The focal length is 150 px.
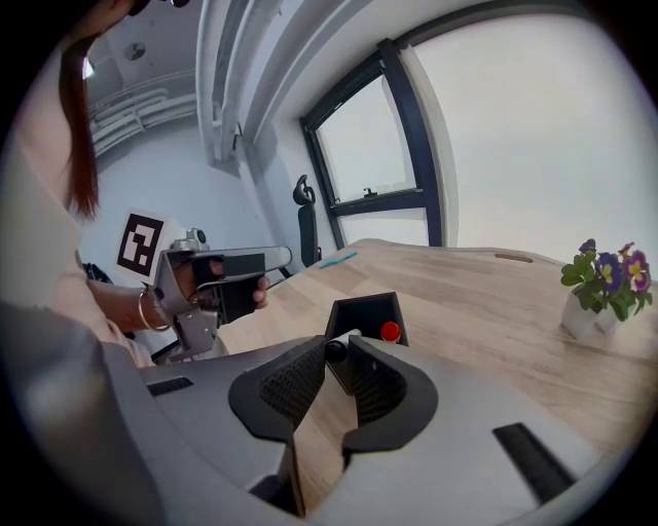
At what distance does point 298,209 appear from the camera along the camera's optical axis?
1.242 meters

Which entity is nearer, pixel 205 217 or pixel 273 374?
pixel 273 374

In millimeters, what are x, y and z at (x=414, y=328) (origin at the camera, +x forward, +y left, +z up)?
(259, -144, -123)

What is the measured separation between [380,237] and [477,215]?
654 mm

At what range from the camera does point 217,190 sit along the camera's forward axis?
1.480m

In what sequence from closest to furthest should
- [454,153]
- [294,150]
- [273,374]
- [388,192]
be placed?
[273,374]
[454,153]
[388,192]
[294,150]

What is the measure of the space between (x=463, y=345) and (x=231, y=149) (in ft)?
7.504

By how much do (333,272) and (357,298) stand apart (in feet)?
1.205

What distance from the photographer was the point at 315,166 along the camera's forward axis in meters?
1.217

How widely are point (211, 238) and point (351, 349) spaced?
2.095 meters

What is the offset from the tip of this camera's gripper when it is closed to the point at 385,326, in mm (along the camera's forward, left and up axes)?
(17, -48, -2)

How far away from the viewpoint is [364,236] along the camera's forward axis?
1.264 m

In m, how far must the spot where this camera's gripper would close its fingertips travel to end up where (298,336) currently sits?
0.259

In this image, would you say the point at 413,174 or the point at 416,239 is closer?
the point at 413,174

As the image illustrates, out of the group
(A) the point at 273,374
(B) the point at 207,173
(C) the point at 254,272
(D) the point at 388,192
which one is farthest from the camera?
(B) the point at 207,173

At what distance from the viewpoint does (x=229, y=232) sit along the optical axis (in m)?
1.644

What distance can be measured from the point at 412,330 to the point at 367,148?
1067 mm

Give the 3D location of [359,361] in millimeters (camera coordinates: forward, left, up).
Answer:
(88, -14, -63)

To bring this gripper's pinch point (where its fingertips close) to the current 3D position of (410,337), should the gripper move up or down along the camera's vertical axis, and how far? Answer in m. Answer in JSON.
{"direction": "down", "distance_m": 0.080}

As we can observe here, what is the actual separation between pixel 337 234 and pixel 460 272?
3.932ft

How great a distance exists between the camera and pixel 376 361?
7.3 cm

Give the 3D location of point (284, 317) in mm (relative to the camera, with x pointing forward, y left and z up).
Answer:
(401, 146, -154)

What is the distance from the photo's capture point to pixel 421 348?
0.714ft

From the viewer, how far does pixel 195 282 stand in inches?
4.86

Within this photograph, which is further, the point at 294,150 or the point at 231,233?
the point at 231,233

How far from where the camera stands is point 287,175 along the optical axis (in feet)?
3.729

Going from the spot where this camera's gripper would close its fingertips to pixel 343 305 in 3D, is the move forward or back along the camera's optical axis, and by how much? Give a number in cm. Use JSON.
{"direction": "forward", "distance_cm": 10.3}
